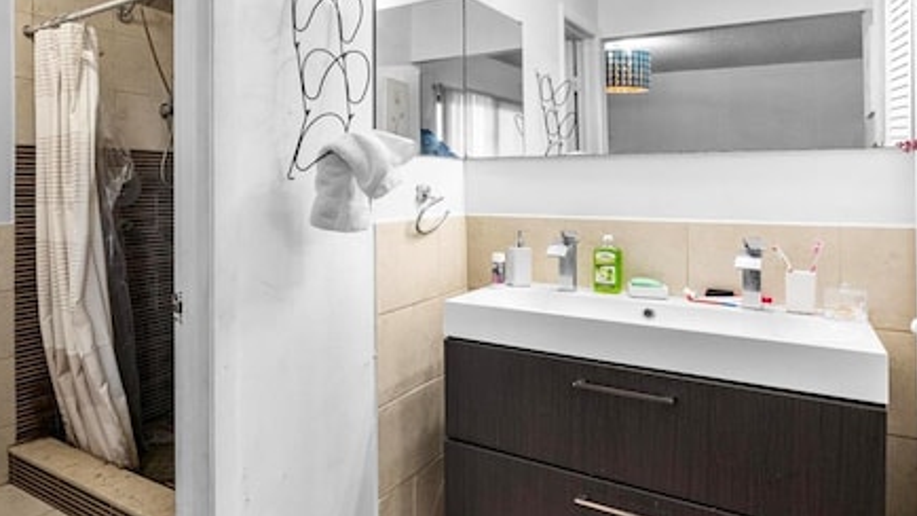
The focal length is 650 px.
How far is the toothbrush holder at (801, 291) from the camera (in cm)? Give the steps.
Edge pixels: (801, 269), (801, 312)
Real size ≈ 11.5 cm
Size in pixels = 312 − 269 = 43 px
Depth = focal length × real size ÷ size in pixels = 650 × 11.5 ÷ 43 = 173.8 cm
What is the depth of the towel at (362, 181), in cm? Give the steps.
Edge pixels: (382, 131), (320, 230)
Real size ≈ 27.2 cm
Size in pixels = √((382 − 320)² + (230 − 131)²) = 117 px
Depth = focal length × real size ÷ size in pixels = 650 × 27.2 ÷ 117 = 151.1 cm
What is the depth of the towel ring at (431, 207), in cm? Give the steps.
Edge pixels: (427, 185), (427, 235)
Real size ≈ 16.2 cm
Size in pixels = 235 − 185 = 50 px
Depth = focal length × real size ÷ size in pixels = 650 × 16.2 ÷ 50 = 210.6 cm
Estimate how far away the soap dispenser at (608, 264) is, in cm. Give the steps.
Edge pixels: (608, 233), (608, 294)
Real size ≈ 18.9 cm
Size in pixels = 294 − 233 = 61 px
Depth = focal length × real size ÷ size in pixels = 650 × 18.9 ÷ 61 = 201.4 cm
